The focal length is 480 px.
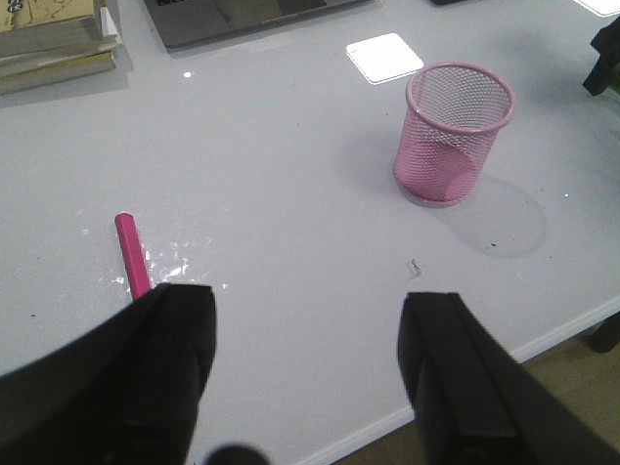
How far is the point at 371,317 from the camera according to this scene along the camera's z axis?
38.8cm

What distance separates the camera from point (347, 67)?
22.46 inches

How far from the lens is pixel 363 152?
1.611 ft

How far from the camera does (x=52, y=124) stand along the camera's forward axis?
516 millimetres

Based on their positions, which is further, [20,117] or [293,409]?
[20,117]

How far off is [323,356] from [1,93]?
0.470 meters

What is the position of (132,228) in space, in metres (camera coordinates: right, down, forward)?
(-0.156, -0.004, 0.424)

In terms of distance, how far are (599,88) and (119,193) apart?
0.522 m

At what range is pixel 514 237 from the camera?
43.1cm

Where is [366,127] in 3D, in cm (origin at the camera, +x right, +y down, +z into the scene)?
(6.1, -11.3, 51.2)

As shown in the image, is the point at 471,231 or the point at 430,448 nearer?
the point at 430,448

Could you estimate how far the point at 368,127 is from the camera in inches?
20.17

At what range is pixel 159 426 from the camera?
7.5cm

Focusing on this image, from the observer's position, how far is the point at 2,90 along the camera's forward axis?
539 millimetres

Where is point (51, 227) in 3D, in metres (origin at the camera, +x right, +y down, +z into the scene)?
(-0.234, -0.005, 0.439)

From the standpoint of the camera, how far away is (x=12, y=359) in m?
0.370

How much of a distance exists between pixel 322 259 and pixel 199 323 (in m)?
0.321

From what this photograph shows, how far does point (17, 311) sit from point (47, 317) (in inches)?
1.04

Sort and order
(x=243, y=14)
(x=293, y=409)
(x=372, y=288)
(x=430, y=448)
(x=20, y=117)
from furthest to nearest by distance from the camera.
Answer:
(x=243, y=14) > (x=20, y=117) > (x=372, y=288) > (x=293, y=409) > (x=430, y=448)

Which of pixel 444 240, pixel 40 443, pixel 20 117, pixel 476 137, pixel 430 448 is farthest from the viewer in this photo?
pixel 20 117

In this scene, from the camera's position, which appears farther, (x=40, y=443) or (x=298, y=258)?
(x=298, y=258)

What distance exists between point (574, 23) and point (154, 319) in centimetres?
70.7

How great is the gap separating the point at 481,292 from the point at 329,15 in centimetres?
43.0
